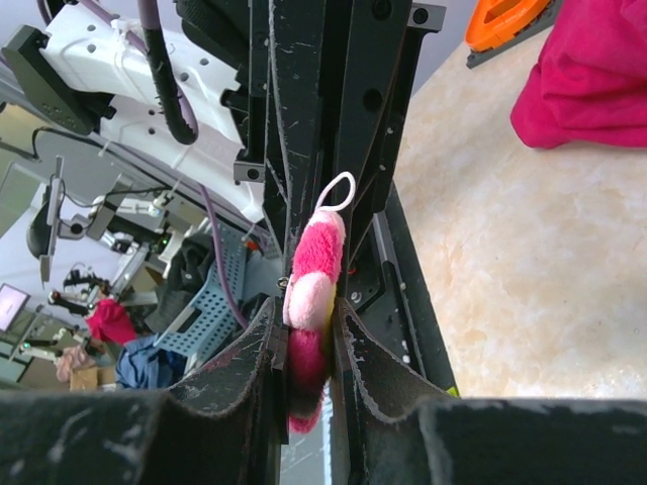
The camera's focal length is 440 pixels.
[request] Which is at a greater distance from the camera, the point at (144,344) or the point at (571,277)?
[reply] The point at (144,344)
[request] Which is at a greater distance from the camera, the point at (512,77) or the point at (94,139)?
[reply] The point at (94,139)
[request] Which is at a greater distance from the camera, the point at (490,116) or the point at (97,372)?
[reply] The point at (97,372)
